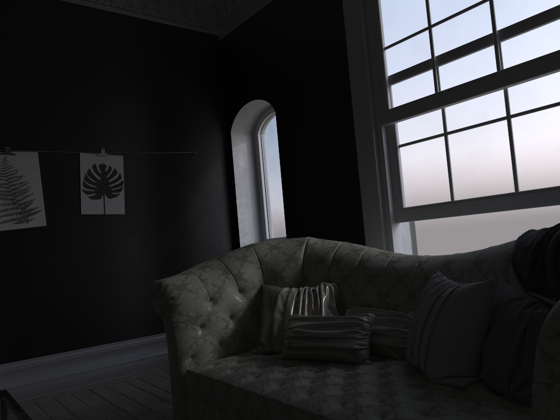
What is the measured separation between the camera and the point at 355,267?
120 inches

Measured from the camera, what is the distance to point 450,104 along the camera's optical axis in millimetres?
3113

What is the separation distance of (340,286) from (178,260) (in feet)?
7.75

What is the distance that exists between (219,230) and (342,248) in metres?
2.31

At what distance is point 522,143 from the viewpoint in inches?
112

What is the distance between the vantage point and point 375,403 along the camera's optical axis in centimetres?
192

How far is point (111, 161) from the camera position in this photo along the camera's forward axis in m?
4.62

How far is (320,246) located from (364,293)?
0.53 meters

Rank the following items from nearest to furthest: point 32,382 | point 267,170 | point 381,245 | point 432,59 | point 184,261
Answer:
point 432,59 < point 381,245 < point 32,382 < point 184,261 < point 267,170

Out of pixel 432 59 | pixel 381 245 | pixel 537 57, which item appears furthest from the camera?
pixel 381 245

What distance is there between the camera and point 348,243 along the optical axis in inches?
130

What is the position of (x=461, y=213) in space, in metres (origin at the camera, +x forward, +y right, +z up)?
(3.13, 1.17, 0.04)

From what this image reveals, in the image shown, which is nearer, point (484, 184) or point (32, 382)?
point (484, 184)

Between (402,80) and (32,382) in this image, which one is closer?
(402,80)

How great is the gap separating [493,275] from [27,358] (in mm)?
3688

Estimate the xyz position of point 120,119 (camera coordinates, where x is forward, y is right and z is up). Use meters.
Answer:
(4.72, -1.56, 0.98)

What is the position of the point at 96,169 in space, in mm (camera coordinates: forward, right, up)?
(4524, -1712, 465)

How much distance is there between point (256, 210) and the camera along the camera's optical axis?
5501mm

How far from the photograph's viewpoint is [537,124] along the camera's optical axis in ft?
9.07

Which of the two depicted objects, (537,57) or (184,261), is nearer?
(537,57)

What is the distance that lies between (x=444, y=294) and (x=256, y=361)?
1.15 meters

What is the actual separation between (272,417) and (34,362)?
2820mm

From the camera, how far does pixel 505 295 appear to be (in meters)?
2.03
